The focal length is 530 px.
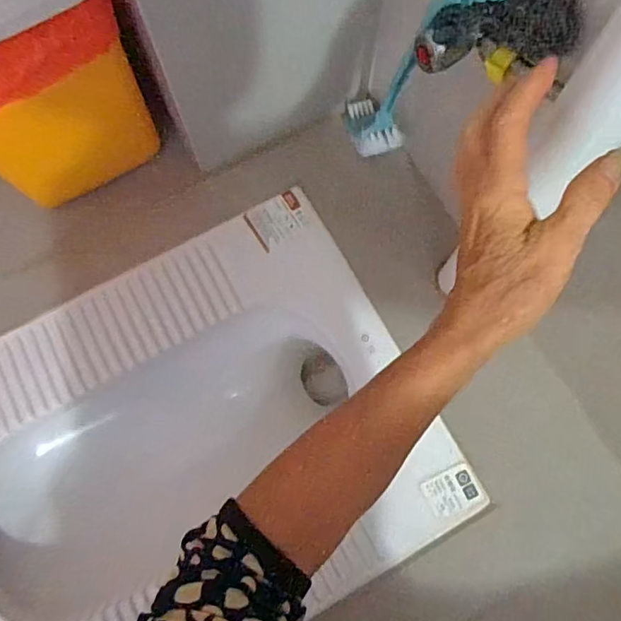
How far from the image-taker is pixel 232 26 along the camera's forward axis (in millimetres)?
514

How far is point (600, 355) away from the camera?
0.60 metres

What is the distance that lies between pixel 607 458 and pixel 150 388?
0.54 meters

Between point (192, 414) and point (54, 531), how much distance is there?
0.666ft

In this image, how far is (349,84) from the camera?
0.67 meters

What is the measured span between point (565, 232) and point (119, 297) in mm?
542

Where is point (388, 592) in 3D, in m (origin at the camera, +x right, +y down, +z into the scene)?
(0.084, 0.302, 0.572)

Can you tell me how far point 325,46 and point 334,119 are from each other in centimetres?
11.8

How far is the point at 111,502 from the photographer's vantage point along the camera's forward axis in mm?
656

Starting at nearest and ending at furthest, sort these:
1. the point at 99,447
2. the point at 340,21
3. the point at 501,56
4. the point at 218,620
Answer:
the point at 218,620, the point at 501,56, the point at 340,21, the point at 99,447

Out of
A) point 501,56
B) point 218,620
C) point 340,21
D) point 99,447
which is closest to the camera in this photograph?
point 218,620

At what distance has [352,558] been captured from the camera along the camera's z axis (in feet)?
1.92

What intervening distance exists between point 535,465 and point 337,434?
1.320 feet

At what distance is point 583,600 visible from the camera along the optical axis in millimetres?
571

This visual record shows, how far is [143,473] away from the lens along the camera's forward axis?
2.191 ft

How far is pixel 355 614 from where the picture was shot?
22.28 inches

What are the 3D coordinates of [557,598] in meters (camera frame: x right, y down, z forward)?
(0.267, 0.310, 0.573)

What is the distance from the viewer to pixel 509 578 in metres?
0.58

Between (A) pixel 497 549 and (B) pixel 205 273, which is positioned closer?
(A) pixel 497 549

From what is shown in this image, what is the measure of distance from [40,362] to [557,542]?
0.63 meters

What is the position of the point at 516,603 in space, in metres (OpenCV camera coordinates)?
(0.222, 0.314, 0.572)

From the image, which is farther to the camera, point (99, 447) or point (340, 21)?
point (99, 447)

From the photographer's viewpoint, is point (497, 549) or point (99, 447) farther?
point (99, 447)
